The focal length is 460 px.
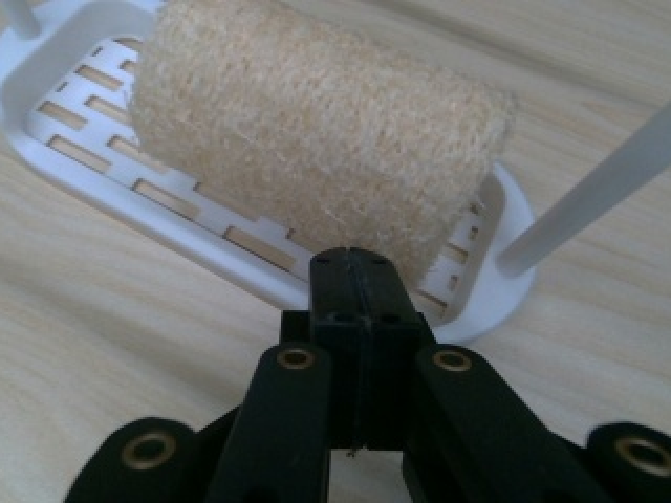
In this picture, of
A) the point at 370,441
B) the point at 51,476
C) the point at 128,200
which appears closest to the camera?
the point at 370,441

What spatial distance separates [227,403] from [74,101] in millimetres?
108

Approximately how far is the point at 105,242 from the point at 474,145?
101 millimetres

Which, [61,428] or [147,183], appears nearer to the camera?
[61,428]

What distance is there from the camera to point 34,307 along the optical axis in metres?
0.12

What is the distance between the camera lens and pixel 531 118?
16.7 centimetres

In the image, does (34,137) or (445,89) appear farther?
(34,137)

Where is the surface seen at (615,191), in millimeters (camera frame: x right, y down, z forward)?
(47, -10, 80)

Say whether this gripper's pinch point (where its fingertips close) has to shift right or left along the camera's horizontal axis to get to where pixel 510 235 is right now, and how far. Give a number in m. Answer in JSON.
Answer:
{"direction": "right", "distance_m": 0.046}

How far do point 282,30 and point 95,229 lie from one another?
78mm

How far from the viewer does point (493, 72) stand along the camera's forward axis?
0.17 metres

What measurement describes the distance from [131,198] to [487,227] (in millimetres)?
102

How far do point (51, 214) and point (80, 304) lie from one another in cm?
3.0

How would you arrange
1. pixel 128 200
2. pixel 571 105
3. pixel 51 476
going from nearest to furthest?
pixel 51 476 < pixel 128 200 < pixel 571 105

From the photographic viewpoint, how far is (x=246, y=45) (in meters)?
0.09

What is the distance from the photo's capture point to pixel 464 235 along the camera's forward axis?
0.457 feet

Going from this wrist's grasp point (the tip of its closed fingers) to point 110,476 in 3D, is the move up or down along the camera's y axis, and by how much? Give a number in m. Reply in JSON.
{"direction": "down", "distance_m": 0.019}

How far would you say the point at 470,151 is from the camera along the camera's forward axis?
9.2 cm

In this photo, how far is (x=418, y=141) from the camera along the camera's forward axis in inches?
3.65

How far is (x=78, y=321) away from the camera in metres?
0.12

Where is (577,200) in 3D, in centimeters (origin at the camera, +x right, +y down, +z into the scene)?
(4.4, -0.9, 8.6)

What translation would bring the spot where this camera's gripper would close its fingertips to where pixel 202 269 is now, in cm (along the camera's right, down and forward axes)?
(-3.8, -0.1, 1.4)

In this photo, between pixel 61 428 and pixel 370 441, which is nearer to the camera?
pixel 370 441

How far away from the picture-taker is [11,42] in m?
0.13

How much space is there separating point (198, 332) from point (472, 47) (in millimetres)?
146

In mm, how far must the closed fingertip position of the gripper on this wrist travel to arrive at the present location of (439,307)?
34

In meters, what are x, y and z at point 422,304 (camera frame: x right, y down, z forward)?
(0.024, 0.015, 0.129)
